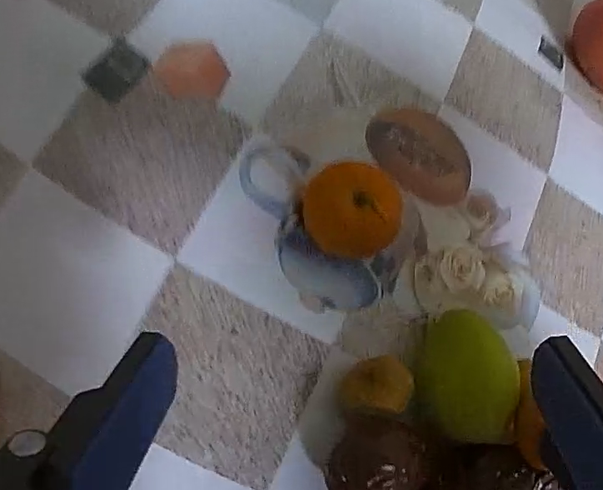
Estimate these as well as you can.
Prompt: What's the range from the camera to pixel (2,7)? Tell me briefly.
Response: It's 18.0 centimetres away.

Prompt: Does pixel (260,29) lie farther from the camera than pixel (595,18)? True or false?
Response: False

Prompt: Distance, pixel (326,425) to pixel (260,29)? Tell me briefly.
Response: It's about 16.9 centimetres.

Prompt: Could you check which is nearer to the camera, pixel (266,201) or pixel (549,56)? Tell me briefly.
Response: Pixel (266,201), I think.

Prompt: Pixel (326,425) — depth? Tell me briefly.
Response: 18.6 centimetres from the camera.

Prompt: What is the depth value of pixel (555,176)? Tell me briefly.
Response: Close to 24.2 centimetres.

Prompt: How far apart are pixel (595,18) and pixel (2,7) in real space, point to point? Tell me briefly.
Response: Looks like 32.2 centimetres.

